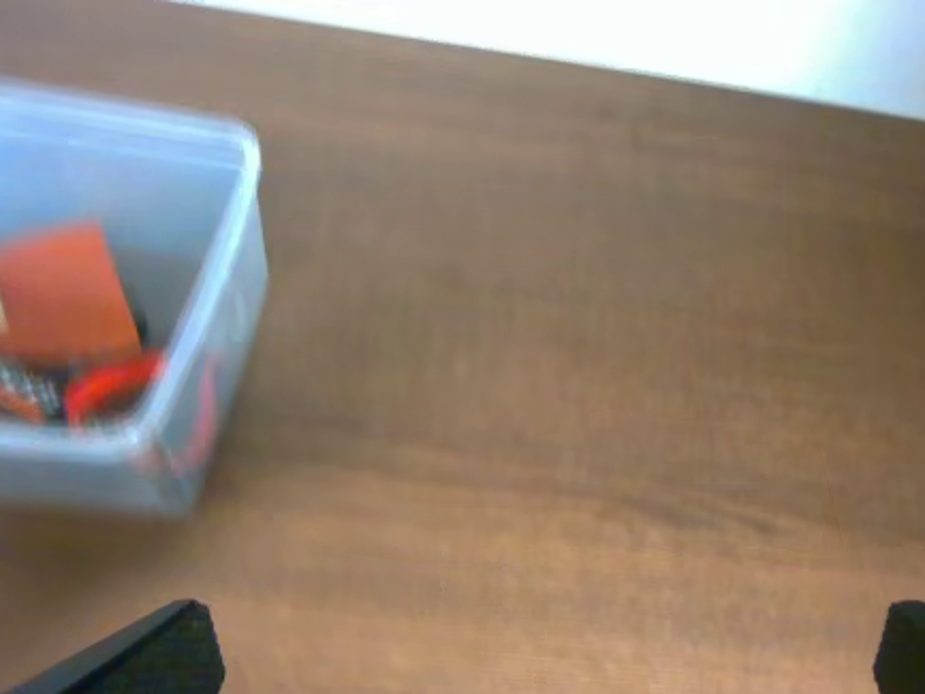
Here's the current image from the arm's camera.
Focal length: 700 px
Measured only along the gripper's pointing direction, how far away from the fingertips is the container at [3, 159], in inches? Return JSON.
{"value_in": 12.1}
What is the two-direction offset between the gripper axis and the container at [3, 159], in inches? Return JSON. Count left and up as positive.
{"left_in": 11.3, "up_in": 1.1}
